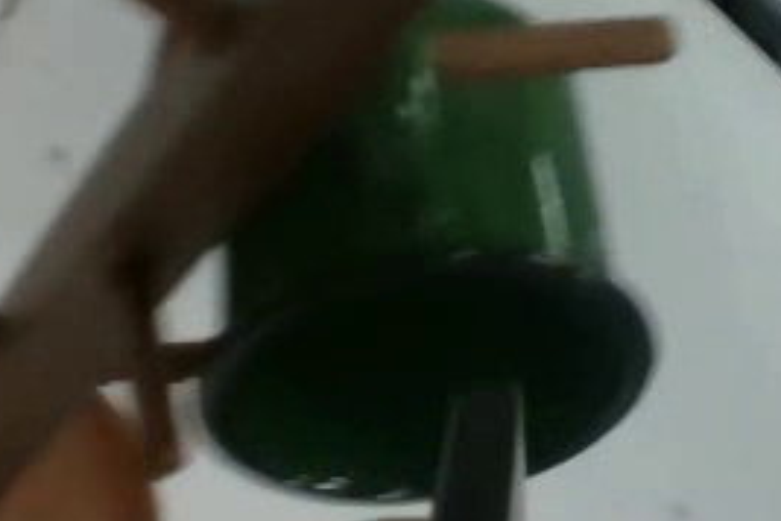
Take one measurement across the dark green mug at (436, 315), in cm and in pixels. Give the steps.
Physical span ≈ 9.4 cm
Edge pixels: (291, 487), (581, 145)
Span in pixels = √((581 - 291)² + (487 - 145)²) = 448 px
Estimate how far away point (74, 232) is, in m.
0.371
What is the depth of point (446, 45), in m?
0.322
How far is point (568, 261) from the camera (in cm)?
33.7
